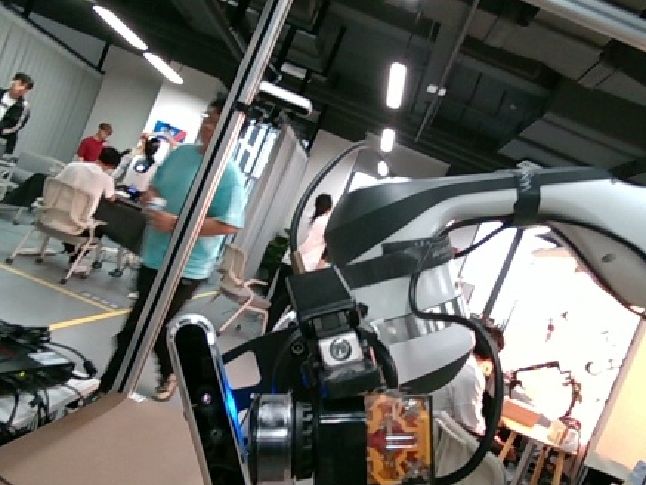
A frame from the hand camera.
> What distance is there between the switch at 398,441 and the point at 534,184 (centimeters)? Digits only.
28.7
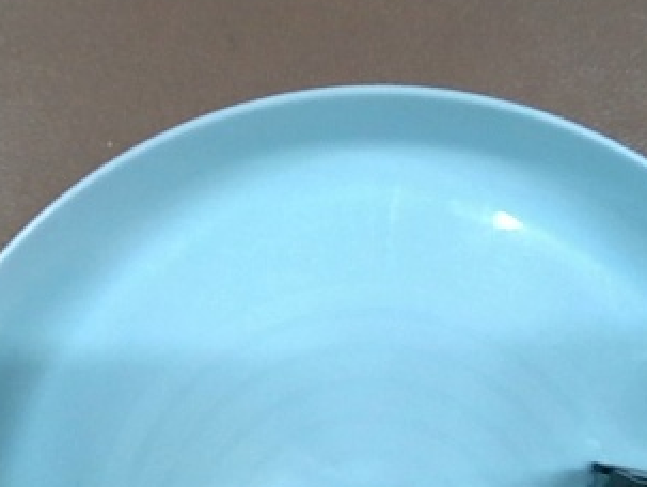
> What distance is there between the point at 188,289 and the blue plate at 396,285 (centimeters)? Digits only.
4.1
